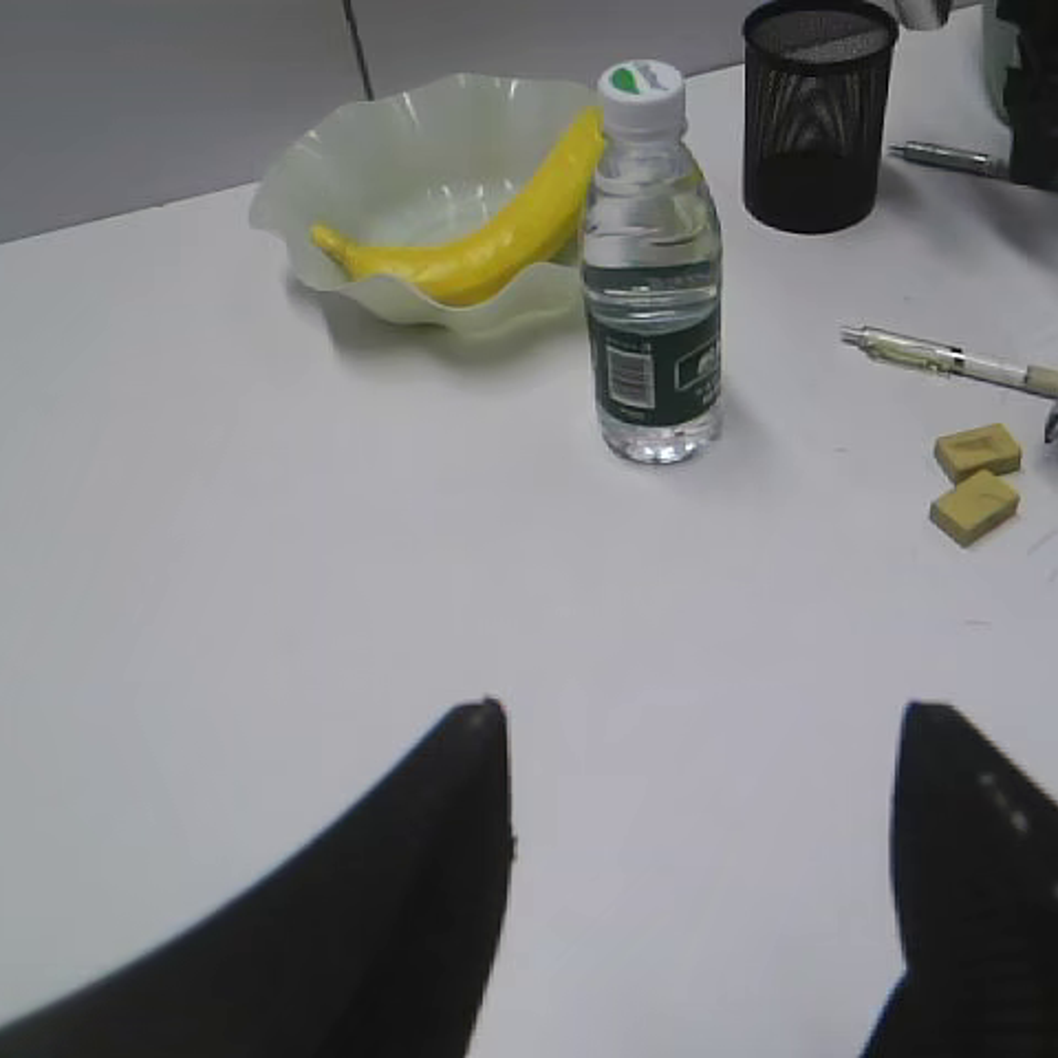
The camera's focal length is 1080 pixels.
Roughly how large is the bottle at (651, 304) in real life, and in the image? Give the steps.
True span: about 16.9 cm
Opposite edges: (651, 62), (651, 461)
Span in pixels = 461 - 62 = 399 px
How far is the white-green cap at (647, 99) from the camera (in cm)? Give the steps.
True span: about 3.0 cm
Opposite edges: (600, 99), (684, 99)
Span in pixels = 684 - 600 = 84 px
Distance from the camera = focal length * true span / span in pixels = 1080 * 3.0 / 84 = 38.6 cm
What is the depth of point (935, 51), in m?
0.759
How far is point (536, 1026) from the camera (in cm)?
33.0
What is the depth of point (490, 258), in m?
0.555
